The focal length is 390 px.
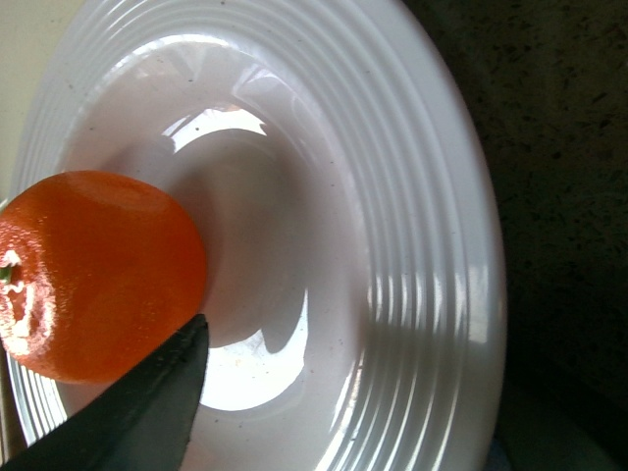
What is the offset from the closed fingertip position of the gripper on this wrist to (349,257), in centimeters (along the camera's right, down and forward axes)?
(0.2, -1.8, 0.4)

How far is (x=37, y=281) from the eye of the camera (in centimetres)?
11.0

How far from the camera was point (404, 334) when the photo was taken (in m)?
0.079

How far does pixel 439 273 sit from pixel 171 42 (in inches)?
4.42

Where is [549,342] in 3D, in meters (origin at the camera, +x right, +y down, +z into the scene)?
(0.055, 0.024, 0.090)

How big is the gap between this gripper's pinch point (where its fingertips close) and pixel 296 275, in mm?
30

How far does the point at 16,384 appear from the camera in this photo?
0.570 feet

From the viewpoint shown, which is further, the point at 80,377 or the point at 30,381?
the point at 30,381

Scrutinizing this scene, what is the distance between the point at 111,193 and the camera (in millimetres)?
124

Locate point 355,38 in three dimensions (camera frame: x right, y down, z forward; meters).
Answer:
(0.009, -0.043, 0.082)

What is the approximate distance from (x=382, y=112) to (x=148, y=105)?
0.344 feet

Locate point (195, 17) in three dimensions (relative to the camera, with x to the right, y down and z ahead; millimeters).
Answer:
(-35, -66, 115)

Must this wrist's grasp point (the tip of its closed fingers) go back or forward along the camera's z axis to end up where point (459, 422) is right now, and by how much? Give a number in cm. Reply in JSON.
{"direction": "back", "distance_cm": 3.1}

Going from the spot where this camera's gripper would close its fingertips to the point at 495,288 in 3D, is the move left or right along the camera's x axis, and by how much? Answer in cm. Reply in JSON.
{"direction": "right", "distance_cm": 2.3}

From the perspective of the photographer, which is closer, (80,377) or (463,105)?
(463,105)

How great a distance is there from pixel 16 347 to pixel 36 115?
0.104 metres

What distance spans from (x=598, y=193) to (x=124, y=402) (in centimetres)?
10.5

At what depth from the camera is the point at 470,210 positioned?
0.068 m

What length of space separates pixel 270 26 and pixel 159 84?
5.9 cm

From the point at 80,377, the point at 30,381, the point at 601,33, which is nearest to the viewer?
the point at 601,33

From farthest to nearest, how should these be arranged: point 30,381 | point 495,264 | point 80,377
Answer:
point 30,381
point 80,377
point 495,264

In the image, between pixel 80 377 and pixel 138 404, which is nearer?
pixel 138 404

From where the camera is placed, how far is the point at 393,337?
0.081 meters

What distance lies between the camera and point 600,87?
86 mm

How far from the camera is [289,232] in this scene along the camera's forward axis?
0.126 meters

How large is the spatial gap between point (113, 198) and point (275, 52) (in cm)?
6.8

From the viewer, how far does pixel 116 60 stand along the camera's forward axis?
5.54 inches
